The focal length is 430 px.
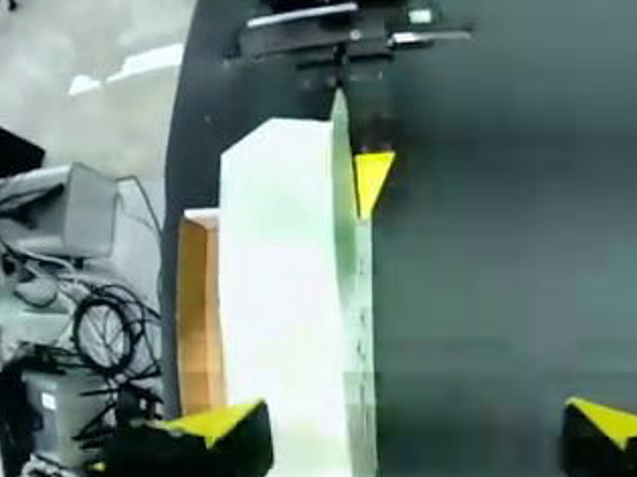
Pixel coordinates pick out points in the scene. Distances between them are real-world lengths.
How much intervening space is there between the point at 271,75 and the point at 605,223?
321mm

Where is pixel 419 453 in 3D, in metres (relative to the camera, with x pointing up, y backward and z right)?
(-0.167, -0.291, 0.071)

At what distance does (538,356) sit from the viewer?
0.932 ft

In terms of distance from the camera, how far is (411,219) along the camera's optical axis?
1.058 feet

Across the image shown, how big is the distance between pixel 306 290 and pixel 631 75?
0.38 m

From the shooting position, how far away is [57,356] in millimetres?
1069

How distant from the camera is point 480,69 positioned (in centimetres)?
33.2

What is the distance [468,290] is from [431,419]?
104 mm

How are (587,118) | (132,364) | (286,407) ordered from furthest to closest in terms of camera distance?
(132,364)
(587,118)
(286,407)

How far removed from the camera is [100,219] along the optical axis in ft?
3.55

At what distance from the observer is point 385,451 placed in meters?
0.30

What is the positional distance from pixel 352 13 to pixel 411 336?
8.94 inches

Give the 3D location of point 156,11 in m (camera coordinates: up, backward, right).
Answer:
(0.879, -1.427, -0.688)

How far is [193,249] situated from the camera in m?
0.33

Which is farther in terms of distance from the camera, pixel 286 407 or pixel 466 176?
pixel 466 176

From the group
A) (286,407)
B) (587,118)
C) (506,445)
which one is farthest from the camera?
(587,118)

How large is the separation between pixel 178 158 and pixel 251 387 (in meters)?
0.28

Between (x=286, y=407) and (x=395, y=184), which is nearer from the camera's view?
(x=286, y=407)

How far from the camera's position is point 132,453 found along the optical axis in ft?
0.23

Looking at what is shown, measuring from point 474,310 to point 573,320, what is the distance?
8.2cm

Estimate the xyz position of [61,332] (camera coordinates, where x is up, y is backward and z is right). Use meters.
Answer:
(-0.269, -1.086, -0.789)

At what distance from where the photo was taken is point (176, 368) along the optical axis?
1.131 feet

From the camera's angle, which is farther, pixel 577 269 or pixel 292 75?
pixel 292 75
